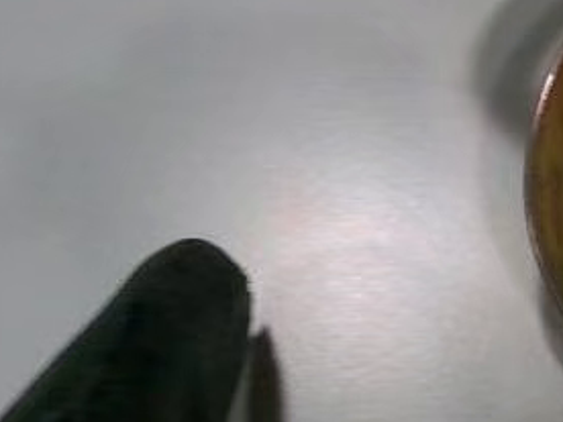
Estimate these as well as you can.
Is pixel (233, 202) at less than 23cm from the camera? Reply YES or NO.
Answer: YES
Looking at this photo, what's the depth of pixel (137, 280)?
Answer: 10cm
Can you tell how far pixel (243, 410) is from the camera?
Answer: 11cm
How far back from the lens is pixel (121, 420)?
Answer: 7cm
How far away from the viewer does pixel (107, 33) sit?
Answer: 15cm
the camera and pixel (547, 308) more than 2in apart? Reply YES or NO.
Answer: YES
